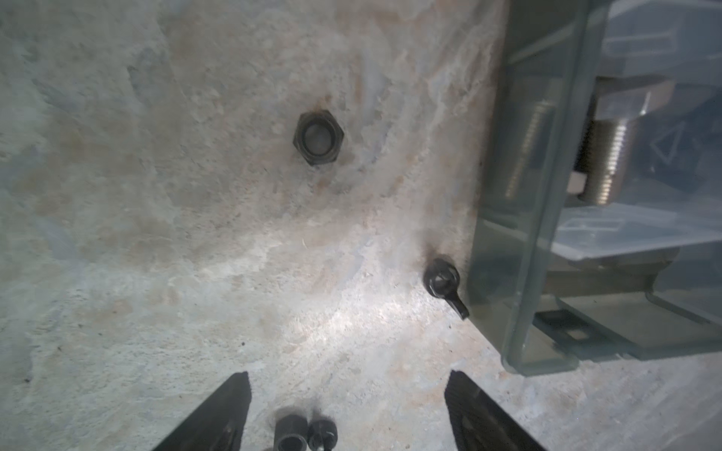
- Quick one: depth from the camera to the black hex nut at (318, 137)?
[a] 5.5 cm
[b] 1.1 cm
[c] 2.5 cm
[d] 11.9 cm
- [d]
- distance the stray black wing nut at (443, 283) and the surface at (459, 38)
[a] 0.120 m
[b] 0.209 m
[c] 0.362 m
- [a]
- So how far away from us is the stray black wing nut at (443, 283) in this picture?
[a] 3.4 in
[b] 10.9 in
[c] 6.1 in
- [c]
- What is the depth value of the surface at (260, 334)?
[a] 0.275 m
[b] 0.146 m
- [b]
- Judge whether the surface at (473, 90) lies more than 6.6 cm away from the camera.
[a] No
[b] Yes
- [b]
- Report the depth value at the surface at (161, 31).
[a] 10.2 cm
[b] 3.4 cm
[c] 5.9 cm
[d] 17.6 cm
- [a]
